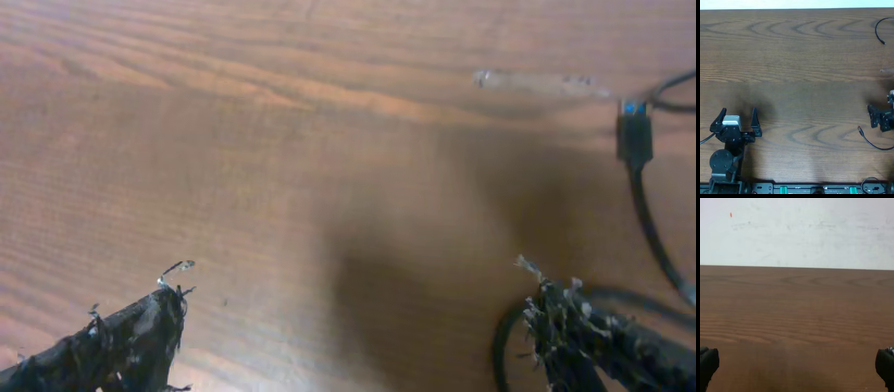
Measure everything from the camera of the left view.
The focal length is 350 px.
Hey, is the black plug at (x=633, y=138) within 15cm of your fingertips right now? Reply YES or NO. Answer: NO
